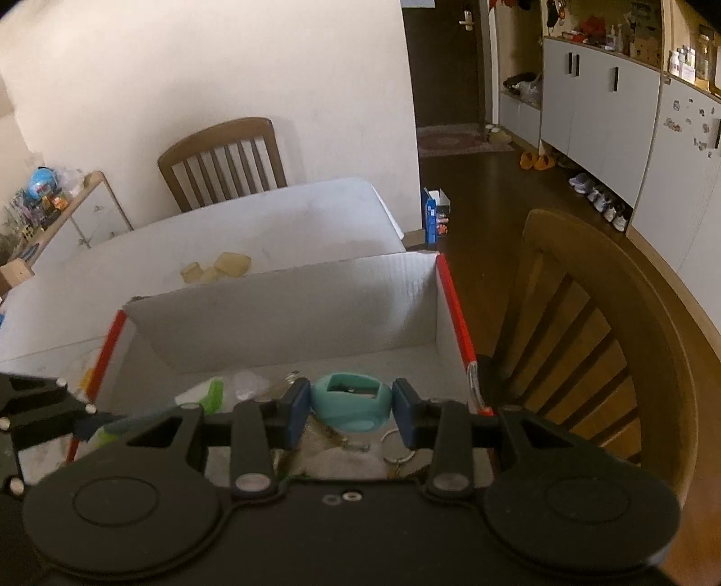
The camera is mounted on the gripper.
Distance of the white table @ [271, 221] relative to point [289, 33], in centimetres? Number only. 86.5
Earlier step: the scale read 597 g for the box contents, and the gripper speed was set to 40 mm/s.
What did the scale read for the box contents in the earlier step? 597 g
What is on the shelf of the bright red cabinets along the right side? The cabinets are white, with bottles on top.
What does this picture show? A black gripper holds a round teal object over an open white box with red edges, with wooden chairs and white cabinets in the room beyond.
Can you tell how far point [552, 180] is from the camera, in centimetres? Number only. 188.6
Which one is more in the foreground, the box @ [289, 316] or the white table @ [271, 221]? box
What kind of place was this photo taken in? It is a room in a home with a white table.
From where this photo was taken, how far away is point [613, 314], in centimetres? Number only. 31.0
